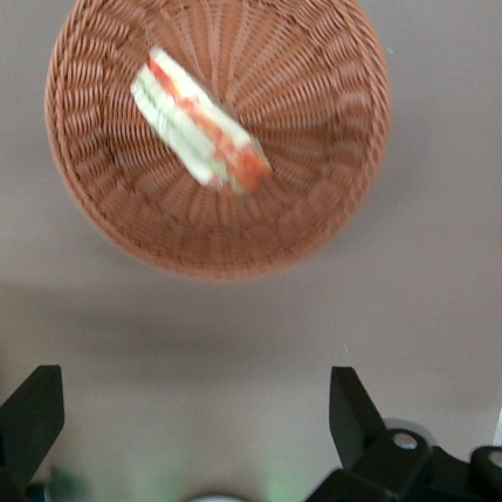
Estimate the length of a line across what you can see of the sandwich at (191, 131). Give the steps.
Physical size ≈ 5.2 cm
Endpoints: (173, 150), (218, 104)
Size in the image = √((218 − 173)² + (150 − 104)²) = 64 px
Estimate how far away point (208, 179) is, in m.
0.325
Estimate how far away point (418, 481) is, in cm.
9.2
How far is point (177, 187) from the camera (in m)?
0.452
